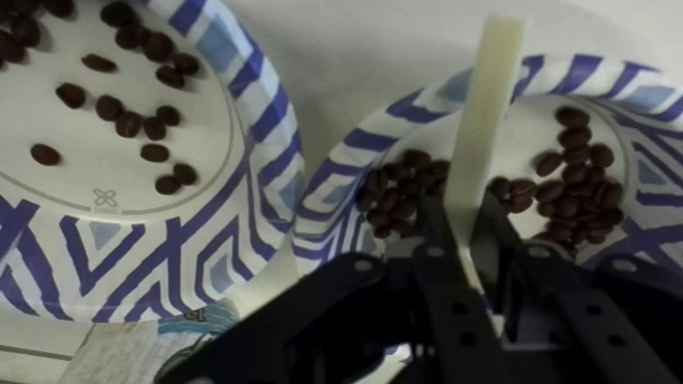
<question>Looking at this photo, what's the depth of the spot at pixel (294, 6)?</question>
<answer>157 millimetres.</answer>
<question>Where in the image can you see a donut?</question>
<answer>Can't see any donut.</answer>
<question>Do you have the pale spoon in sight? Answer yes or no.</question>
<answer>Yes.</answer>
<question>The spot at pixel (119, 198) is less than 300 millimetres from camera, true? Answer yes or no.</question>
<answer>Yes.</answer>
